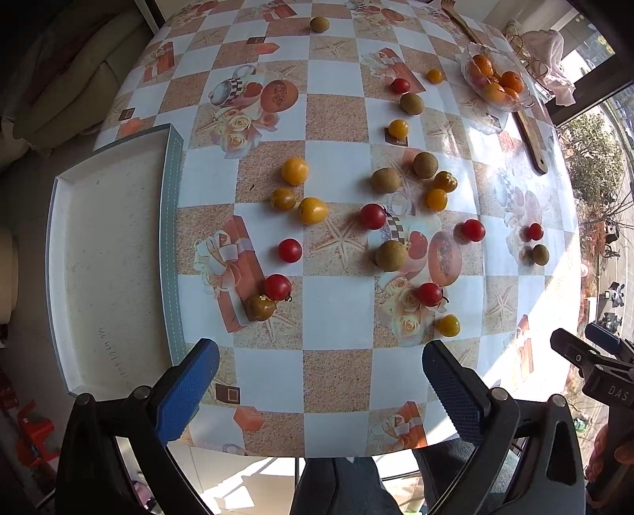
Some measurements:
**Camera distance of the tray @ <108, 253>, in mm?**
~196 mm

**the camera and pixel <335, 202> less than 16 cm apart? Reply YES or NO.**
NO

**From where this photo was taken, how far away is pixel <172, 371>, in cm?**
~7.5 cm

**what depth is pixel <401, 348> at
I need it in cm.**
~21.6 cm

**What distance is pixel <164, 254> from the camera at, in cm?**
~18.0 cm

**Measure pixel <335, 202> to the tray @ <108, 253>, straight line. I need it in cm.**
~25.3 cm

